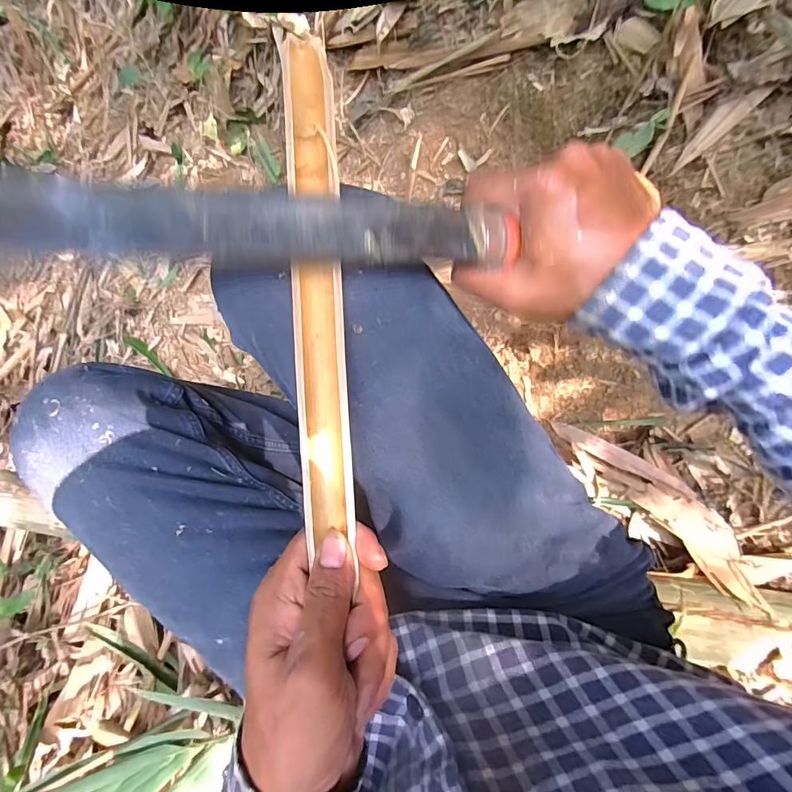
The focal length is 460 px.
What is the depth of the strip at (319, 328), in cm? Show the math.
Endpoints: (305, 38), (329, 532)
Physical size ≈ 26.2 cm
Size in pixels = sqrt((329 - 305)^2 + (532 - 38)^2) = 495 px
Distance = focal length * physical size / size in pixels = 460 * 26.2 / 495 = 24.3 cm
